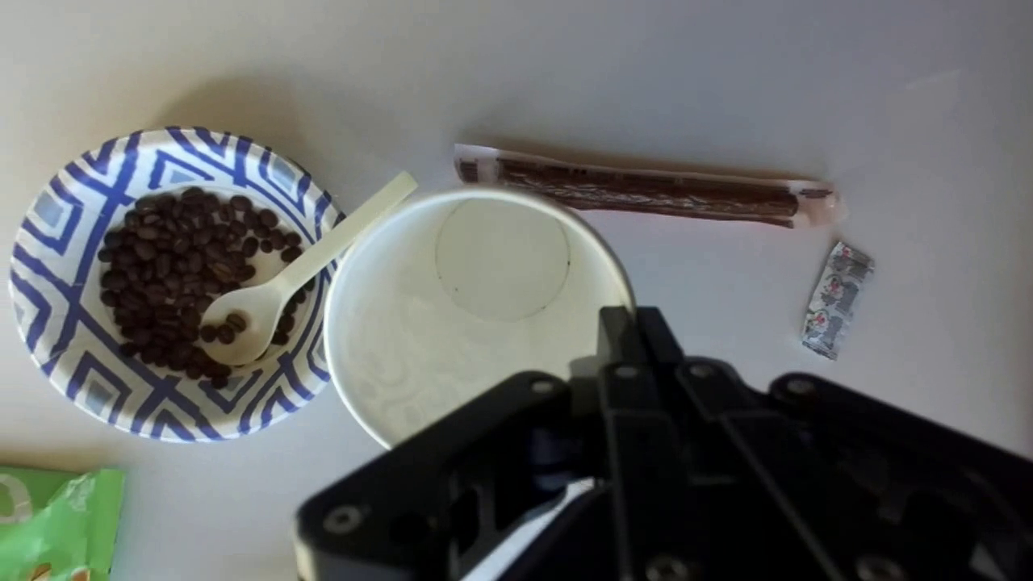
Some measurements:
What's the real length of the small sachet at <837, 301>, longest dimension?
Approximately 8 cm.
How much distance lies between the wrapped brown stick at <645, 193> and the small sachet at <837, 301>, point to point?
Best guess: 16 cm.
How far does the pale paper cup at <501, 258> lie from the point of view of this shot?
Close to 23 cm.
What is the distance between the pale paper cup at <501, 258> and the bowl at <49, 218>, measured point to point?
Looks like 21 cm.
